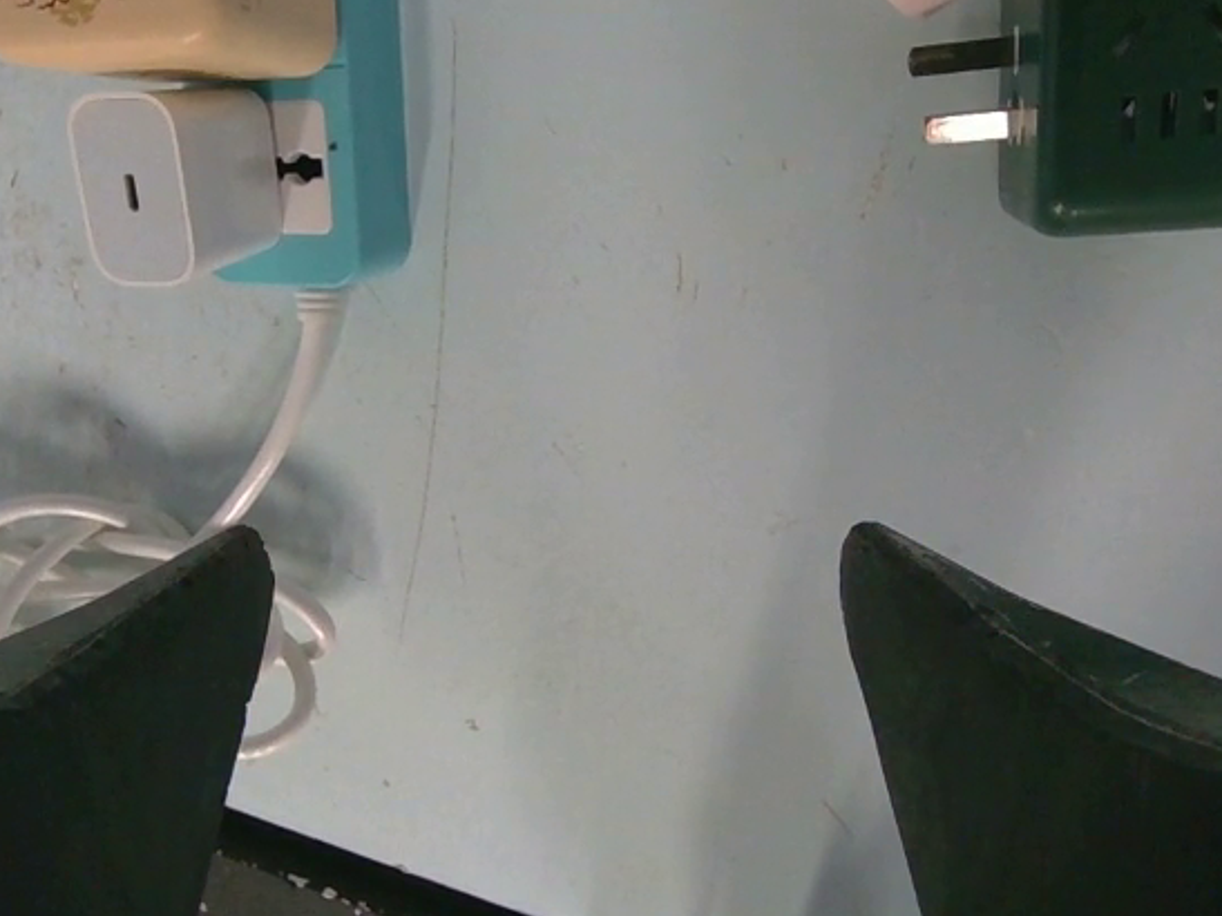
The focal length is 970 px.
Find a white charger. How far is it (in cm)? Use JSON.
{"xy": [175, 150], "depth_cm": 20.6}
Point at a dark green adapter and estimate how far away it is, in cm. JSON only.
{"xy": [1200, 56], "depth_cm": 16.6}
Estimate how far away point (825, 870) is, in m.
0.300
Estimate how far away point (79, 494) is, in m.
0.312
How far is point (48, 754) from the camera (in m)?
0.087
